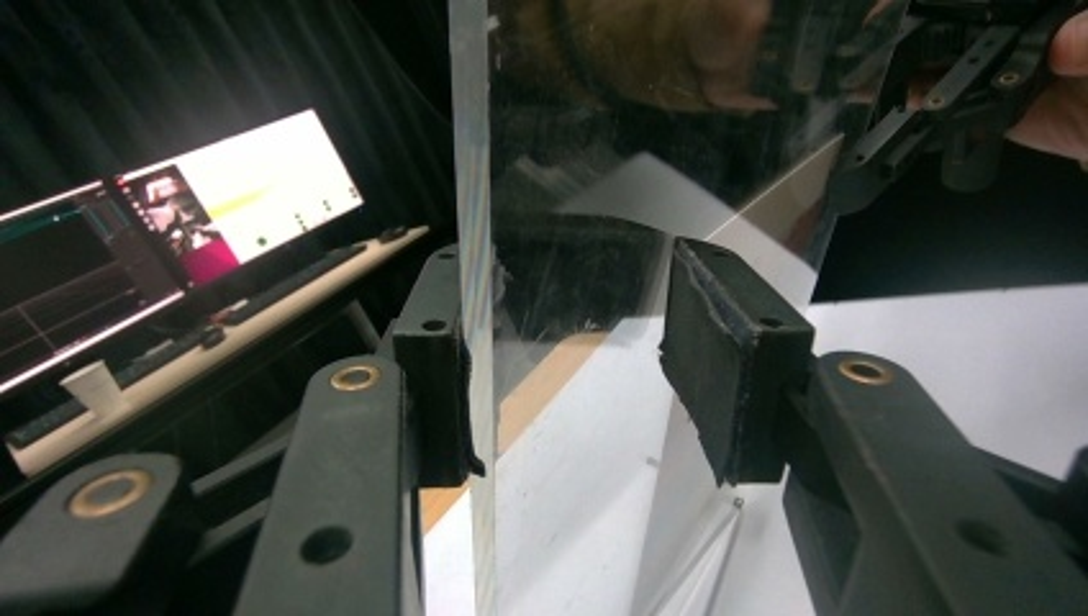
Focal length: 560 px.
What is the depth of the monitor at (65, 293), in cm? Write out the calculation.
Physical size ~ 35.7 cm
Opposite edges: (19, 208), (91, 341)
Size in the image = sqrt((91 - 19)**2 + (341 - 208)**2) = 151 px
Distance from the camera = focal length * physical size / size in the image = 560 * 35.7 / 151 = 132.4 cm
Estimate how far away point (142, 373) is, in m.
1.334
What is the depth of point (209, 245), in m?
1.611
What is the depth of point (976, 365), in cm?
39.6
